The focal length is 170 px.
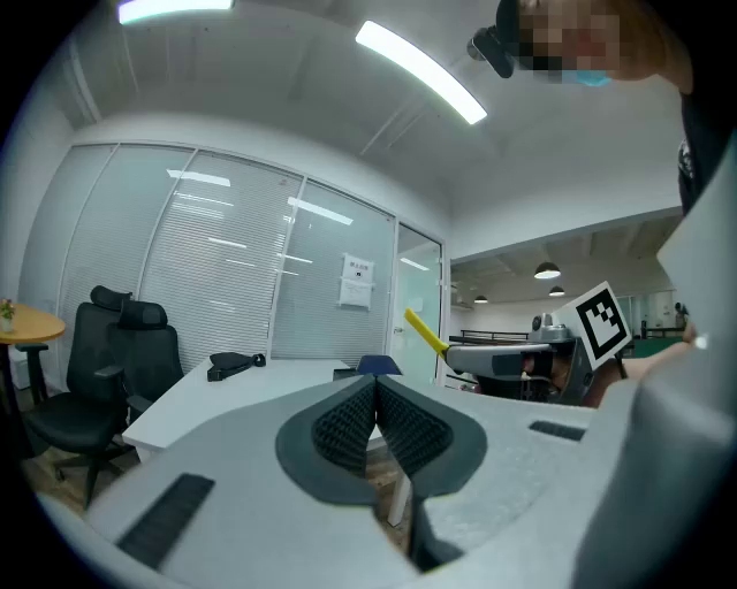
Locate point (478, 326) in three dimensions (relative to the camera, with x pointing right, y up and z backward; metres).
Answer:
(3.780, -1.193, -5.465)

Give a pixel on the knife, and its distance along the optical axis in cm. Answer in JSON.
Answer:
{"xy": [426, 331], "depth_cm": 19.1}

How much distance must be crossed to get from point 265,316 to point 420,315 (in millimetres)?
1641

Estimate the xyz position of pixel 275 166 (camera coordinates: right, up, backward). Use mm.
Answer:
(-831, 1109, -1215)

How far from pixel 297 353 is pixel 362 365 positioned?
0.514 meters

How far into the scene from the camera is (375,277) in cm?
169.1

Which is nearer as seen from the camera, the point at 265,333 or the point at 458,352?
the point at 458,352

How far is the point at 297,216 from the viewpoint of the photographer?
52.80 inches

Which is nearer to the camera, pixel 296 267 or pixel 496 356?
pixel 496 356

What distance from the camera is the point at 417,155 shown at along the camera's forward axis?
2229 millimetres

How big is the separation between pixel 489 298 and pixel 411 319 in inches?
244.40

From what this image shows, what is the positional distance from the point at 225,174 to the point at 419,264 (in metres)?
2.210

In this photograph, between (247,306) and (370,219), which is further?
(370,219)

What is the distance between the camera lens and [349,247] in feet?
5.153

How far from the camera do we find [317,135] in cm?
145.6

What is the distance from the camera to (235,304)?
3.427 ft

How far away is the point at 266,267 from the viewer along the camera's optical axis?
1.186 meters

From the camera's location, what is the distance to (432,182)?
240.4 cm
